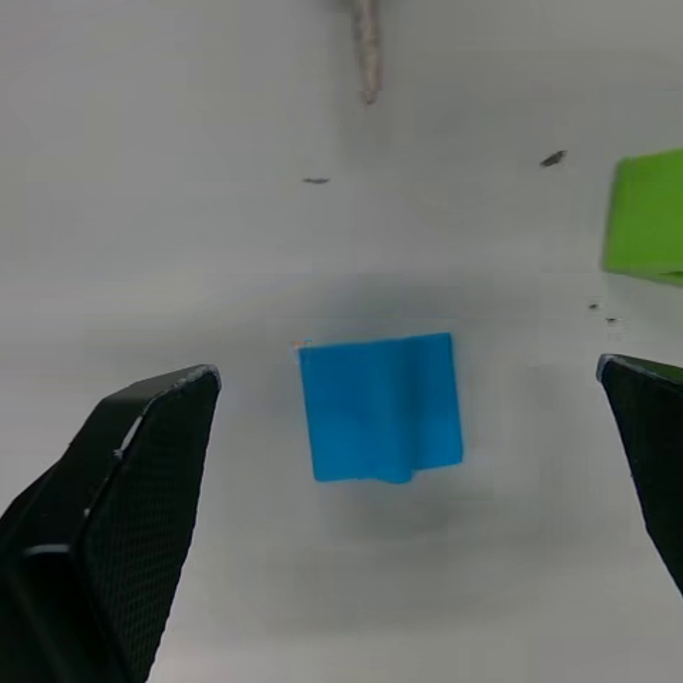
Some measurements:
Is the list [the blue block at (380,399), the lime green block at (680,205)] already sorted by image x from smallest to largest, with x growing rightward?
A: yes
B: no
A
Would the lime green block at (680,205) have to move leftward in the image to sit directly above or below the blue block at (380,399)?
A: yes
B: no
A
